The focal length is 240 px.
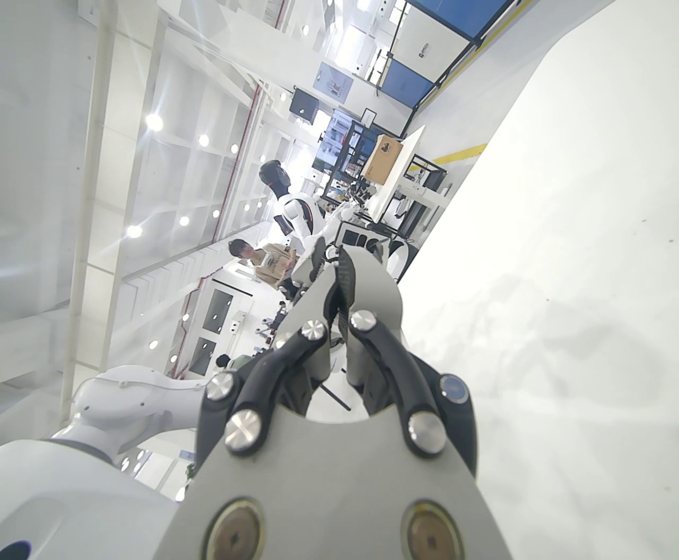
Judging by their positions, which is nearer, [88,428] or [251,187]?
[88,428]

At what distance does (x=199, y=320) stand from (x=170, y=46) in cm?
464.4

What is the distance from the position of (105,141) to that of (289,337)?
147.06 inches

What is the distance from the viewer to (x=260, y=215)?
18.604ft

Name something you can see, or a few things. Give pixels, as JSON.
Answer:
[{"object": "strap", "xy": [337, 397]}]

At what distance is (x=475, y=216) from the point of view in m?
0.410

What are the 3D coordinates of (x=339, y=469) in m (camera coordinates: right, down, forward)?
(-0.003, 0.045, 0.052)

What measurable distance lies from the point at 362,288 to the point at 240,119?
18.106 feet

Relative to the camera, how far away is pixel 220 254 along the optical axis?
16.488 feet

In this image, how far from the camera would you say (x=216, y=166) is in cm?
438.8

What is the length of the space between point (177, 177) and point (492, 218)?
15.417 feet

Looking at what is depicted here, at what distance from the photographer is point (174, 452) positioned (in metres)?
3.717

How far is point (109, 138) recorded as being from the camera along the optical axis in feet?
8.048

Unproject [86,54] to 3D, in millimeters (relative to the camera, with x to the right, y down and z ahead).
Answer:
(-2398, -1858, 2064)

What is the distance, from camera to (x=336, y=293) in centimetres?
11.2

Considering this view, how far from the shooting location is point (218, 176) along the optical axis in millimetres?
4537

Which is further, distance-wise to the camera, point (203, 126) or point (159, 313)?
point (159, 313)

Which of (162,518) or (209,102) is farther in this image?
(209,102)
